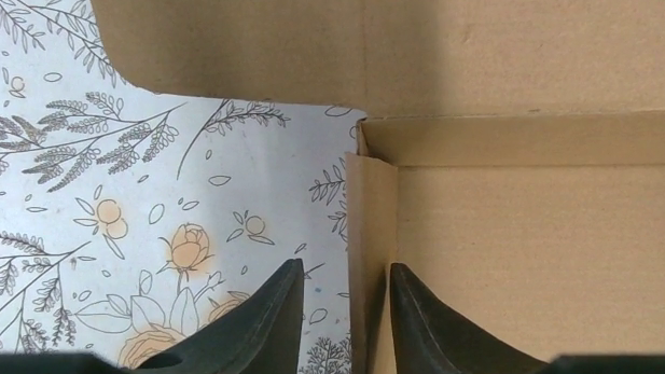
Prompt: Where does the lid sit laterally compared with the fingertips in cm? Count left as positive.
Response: -1.9

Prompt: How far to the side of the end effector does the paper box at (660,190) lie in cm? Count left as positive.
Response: -11.2

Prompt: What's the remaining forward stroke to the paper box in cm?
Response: 3.2

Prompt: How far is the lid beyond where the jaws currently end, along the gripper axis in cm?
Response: 6.7

